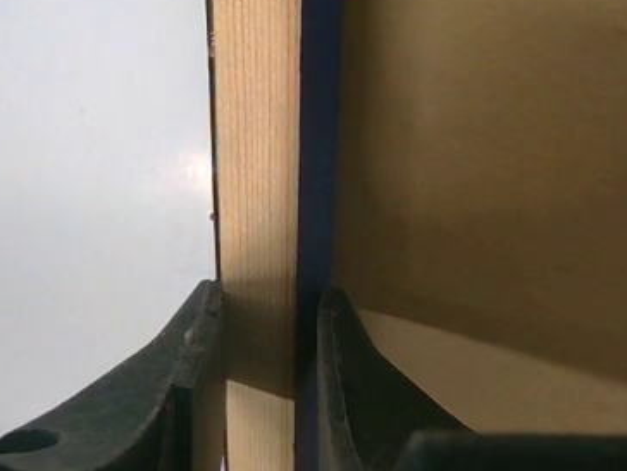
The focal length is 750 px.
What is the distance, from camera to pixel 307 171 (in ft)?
0.414

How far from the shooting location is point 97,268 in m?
0.185

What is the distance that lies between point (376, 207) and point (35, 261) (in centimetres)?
10.1

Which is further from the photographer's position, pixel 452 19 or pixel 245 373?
pixel 245 373

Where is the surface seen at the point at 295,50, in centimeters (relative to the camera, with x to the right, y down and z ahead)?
(-0.3, -2.9, 11.5)

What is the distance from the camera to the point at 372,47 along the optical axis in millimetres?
125

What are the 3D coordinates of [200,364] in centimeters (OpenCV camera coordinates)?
(-1.5, 1.7, 9.9)

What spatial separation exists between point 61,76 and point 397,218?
0.268 ft

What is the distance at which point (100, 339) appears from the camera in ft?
0.643

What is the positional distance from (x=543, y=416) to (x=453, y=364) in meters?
0.021

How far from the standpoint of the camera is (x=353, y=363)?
10.1cm

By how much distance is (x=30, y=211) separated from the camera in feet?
0.608

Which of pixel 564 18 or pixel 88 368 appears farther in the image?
pixel 88 368

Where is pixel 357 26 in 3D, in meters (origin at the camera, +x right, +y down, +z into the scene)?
(0.007, -0.035, 0.124)

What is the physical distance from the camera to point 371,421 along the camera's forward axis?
81mm

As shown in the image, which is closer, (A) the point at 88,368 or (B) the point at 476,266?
(B) the point at 476,266

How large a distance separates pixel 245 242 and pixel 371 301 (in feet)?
0.100

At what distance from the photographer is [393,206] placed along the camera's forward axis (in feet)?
0.449

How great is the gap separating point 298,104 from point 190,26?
3.9 cm

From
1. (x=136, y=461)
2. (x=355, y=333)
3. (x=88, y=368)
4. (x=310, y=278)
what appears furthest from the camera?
(x=88, y=368)

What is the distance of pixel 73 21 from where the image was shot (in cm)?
15.5

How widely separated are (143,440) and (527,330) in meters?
0.089

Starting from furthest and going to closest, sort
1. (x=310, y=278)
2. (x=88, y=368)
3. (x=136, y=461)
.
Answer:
(x=88, y=368) > (x=310, y=278) > (x=136, y=461)
